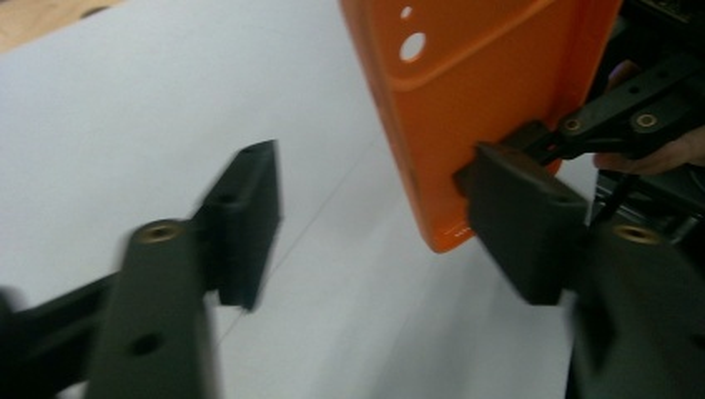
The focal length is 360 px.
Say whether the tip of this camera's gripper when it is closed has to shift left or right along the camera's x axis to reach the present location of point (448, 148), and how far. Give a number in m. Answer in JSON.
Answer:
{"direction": "right", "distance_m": 0.030}

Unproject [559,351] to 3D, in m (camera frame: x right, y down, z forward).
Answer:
(0.143, 0.105, 0.248)

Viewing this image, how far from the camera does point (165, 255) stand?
7.1 cm

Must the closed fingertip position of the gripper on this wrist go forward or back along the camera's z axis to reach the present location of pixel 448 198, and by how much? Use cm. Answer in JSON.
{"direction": "forward", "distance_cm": 4.7}

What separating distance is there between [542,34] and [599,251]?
0.079 metres

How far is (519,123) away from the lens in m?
0.144

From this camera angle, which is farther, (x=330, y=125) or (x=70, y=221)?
(x=330, y=125)

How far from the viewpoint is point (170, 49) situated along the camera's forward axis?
0.343m

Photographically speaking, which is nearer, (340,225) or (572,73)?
(572,73)

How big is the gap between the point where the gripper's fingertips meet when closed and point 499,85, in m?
0.059

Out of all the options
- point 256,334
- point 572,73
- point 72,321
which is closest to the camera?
point 72,321

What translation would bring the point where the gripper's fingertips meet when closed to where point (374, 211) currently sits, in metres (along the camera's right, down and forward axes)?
(0.013, 0.014, 0.175)

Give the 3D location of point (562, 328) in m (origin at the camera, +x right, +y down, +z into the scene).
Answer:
(0.151, 0.093, 0.258)

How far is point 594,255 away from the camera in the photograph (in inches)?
2.88

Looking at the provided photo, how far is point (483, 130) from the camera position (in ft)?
0.445

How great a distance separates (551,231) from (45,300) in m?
0.262

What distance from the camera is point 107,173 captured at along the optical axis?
0.259m

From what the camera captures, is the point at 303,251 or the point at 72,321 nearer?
the point at 72,321

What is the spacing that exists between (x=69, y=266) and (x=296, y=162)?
0.544ft

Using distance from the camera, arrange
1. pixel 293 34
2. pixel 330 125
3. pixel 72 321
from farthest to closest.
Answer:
1. pixel 293 34
2. pixel 330 125
3. pixel 72 321

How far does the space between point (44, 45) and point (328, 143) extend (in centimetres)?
26.6

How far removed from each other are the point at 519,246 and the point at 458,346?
173 mm

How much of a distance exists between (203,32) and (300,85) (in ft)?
0.392

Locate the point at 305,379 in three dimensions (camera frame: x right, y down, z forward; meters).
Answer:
(-0.028, 0.105, 0.210)

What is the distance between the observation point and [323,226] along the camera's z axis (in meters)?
0.267

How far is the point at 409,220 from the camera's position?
0.933 feet

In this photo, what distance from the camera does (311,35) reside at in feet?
1.294
